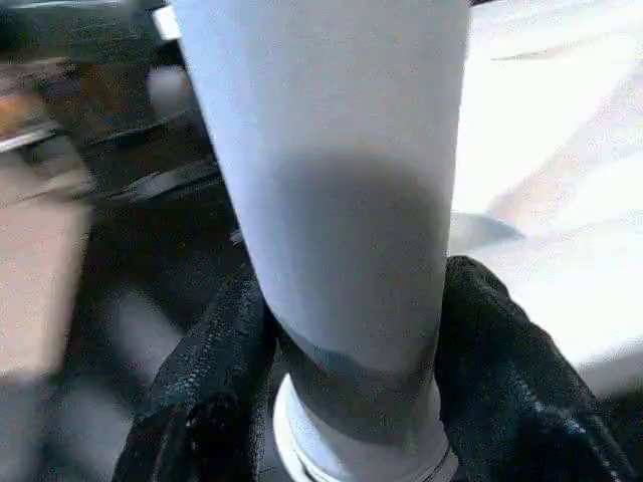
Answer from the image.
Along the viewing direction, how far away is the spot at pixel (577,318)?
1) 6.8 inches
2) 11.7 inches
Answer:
1)
